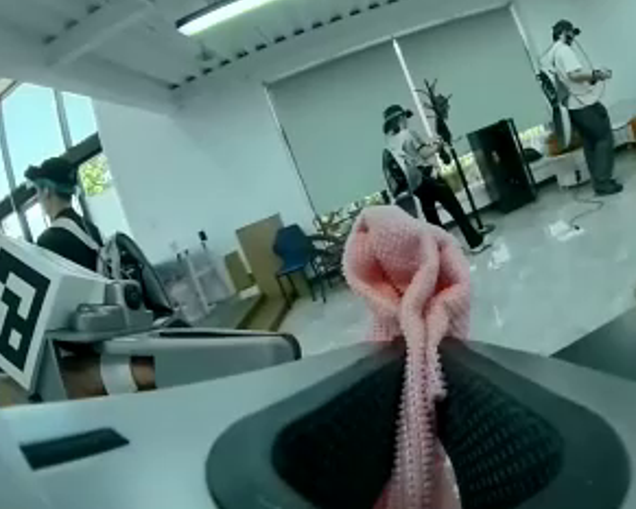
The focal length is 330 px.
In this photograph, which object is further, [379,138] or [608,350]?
[379,138]

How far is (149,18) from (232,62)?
1.490 m

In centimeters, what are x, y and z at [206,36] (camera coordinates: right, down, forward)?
(-123.6, -205.5, 289.5)

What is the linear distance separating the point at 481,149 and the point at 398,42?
66.84 inches

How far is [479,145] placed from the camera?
10.659 feet

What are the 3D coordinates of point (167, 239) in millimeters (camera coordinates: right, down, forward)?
(-1971, -145, 4428)

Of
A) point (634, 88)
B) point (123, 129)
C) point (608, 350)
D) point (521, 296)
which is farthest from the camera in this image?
point (123, 129)

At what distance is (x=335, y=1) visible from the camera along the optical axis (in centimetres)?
285.9

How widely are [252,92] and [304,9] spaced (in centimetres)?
120.2

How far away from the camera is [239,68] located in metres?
3.699

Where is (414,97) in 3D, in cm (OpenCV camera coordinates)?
(109.9, -189.8, 356.0)

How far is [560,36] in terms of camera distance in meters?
1.997

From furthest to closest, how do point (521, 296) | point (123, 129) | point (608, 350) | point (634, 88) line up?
point (123, 129) > point (634, 88) > point (521, 296) > point (608, 350)

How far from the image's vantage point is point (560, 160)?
2.848 meters

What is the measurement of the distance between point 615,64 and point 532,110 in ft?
4.427

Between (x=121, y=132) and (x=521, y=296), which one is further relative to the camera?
(x=121, y=132)

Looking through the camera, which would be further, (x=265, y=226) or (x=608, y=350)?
(x=265, y=226)

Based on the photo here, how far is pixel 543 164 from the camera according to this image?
326.7cm

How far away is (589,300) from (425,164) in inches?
67.89

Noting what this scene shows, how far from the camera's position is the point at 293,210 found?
4.121 meters

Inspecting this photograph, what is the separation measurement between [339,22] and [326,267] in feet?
9.438

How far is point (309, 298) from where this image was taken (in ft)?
12.694

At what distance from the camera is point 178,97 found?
3906mm
